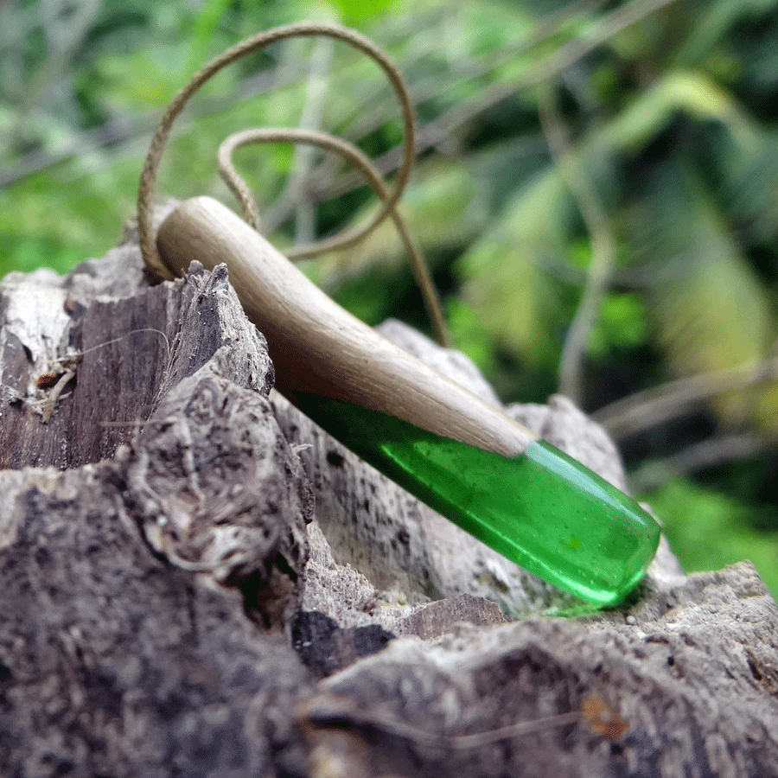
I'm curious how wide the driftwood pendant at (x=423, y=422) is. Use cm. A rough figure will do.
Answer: 1cm.
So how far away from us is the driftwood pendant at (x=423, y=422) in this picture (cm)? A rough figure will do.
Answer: 10cm.
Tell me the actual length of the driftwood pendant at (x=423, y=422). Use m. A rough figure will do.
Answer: 0.06m.
